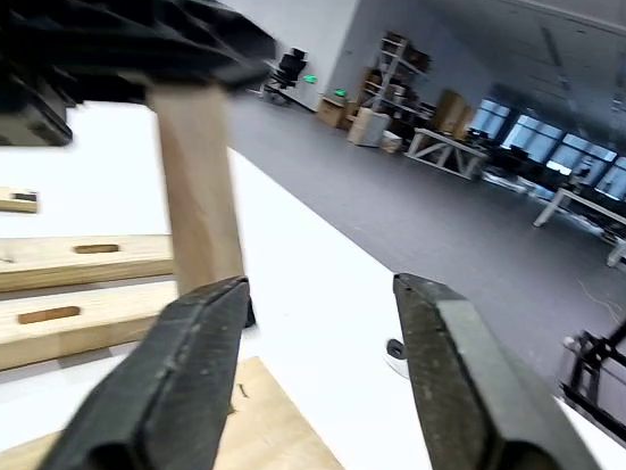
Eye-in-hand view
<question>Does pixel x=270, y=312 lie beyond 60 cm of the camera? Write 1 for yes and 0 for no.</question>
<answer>0</answer>
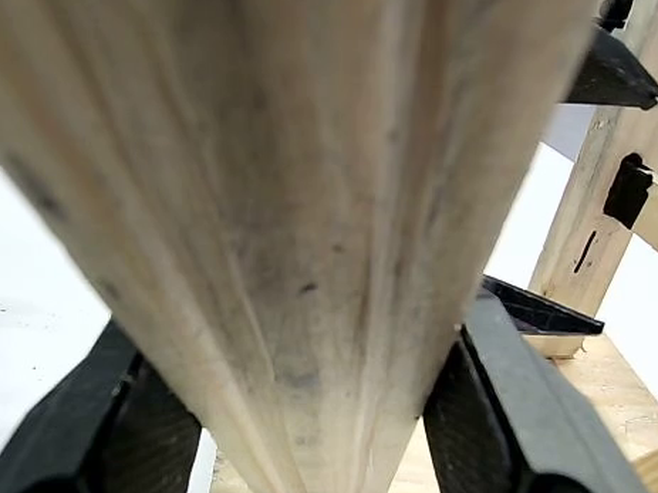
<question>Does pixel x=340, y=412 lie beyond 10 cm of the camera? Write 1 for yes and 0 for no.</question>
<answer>0</answer>
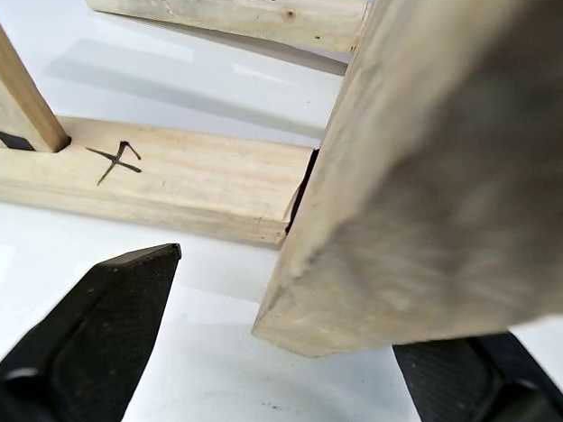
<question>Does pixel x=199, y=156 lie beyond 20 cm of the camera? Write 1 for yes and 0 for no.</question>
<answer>0</answer>
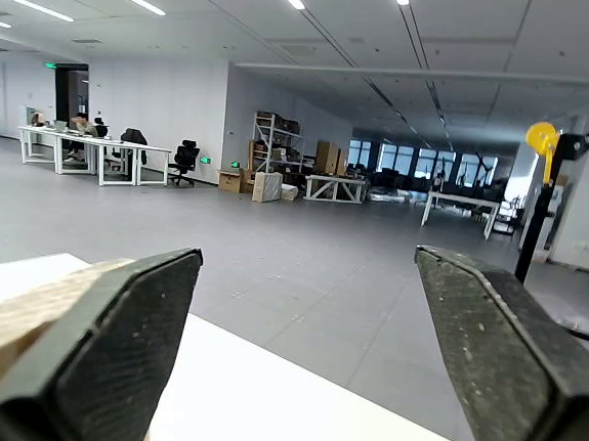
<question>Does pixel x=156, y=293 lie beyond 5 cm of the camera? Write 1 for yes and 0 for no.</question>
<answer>1</answer>
